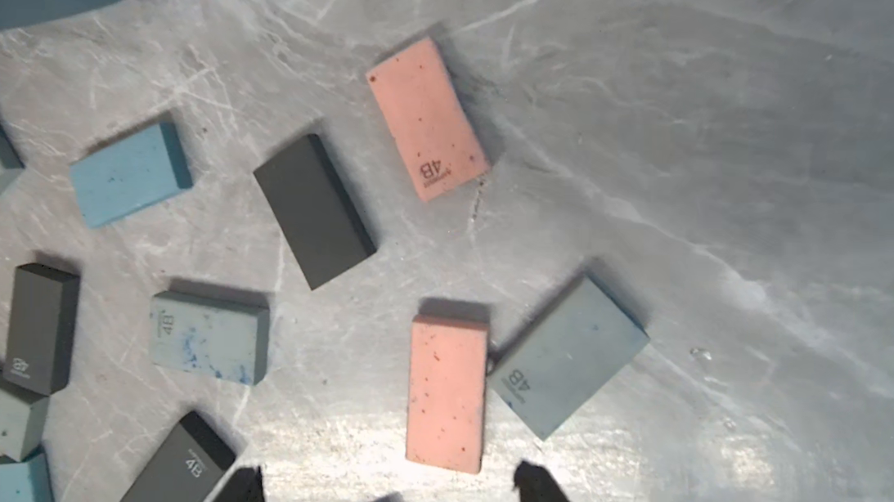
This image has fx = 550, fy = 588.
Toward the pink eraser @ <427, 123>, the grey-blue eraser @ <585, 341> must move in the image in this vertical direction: up.
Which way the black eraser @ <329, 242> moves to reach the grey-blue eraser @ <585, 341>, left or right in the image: right.
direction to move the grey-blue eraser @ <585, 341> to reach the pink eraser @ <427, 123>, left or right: left
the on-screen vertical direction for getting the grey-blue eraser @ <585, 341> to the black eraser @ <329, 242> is up
